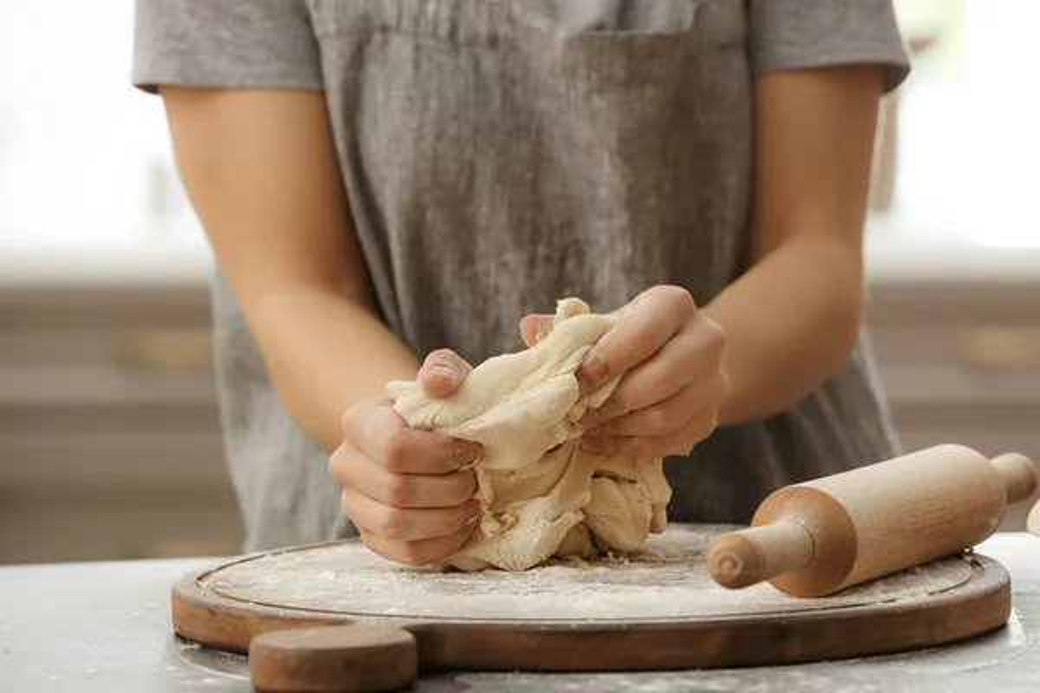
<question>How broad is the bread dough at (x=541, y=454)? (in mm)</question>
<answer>128 mm</answer>
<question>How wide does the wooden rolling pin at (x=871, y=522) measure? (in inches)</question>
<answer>2.1 in</answer>
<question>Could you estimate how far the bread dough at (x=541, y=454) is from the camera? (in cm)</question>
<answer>121.7 cm</answer>
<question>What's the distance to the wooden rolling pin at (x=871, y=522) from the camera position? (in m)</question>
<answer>1.092 m</answer>
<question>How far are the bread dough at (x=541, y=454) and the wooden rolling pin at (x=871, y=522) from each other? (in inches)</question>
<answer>7.9 in</answer>
